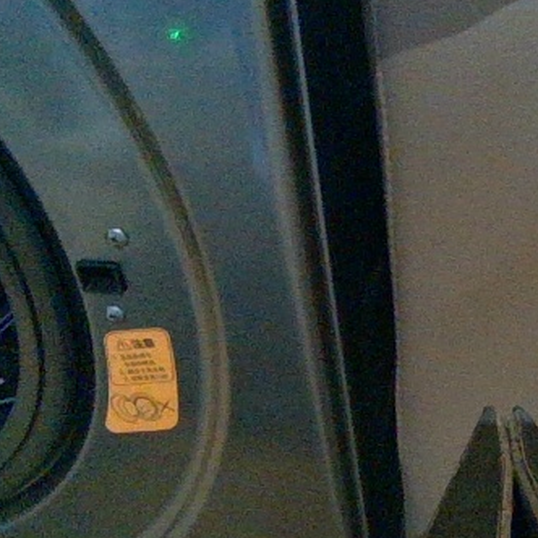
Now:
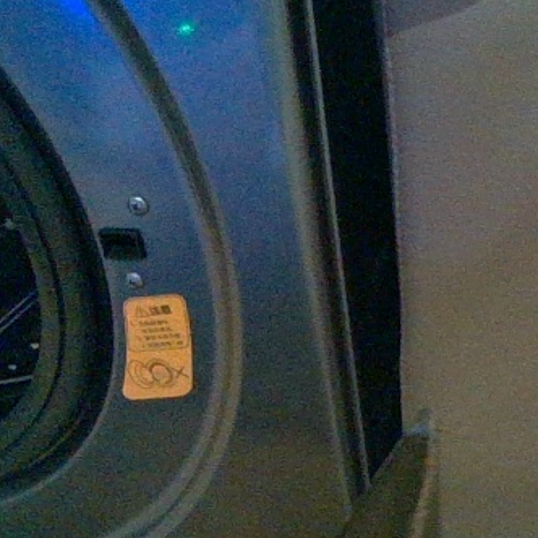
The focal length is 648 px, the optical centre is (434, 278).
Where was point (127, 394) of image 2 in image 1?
[110, 428]
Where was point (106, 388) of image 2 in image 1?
[88, 419]
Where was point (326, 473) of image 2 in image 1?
[321, 505]
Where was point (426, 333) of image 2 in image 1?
[424, 362]
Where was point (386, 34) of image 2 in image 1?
[378, 57]
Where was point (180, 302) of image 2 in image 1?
[164, 335]
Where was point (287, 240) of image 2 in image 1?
[276, 272]
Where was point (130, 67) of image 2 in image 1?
[104, 94]
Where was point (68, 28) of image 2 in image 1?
[36, 53]
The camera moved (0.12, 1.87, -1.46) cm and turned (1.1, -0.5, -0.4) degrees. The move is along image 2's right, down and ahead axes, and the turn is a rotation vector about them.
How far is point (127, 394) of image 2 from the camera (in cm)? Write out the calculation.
Same point in image 1: (110, 428)
Lens distortion: small
Without the rotation = (110, 428) rotated by (-1.1, 0.5, 0.4) degrees = (114, 438)
Disparity in y = 438 - 394 = 44 px
Pixels from centre = 438 - 278 = 160 px
Depth = (focal length * move down - pixels from centre * move ahead) / disparity = (648 * 1.87 - 160 * (-1.46)) / 44 = (1211.76 - (-233.6)) / 44 = 1445.36 / 44 = 32.8 cm
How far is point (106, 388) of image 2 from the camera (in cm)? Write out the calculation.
Same point in image 1: (88, 419)
Lens distortion: small
Without the rotation = (88, 419) rotated by (-1.1, 0.5, 0.4) degrees = (93, 429)
Disparity in y = 429 - 388 = 41 px
Pixels from centre = 429 - 278 = 151 px
Depth = (focal length * move down - pixels from centre * move ahead) / disparity = (648 * 1.87 - 151 * (-1.46)) / 41 = (1211.76 - (-220.46)) / 41 = 1432.22 / 41 = 34.9 cm
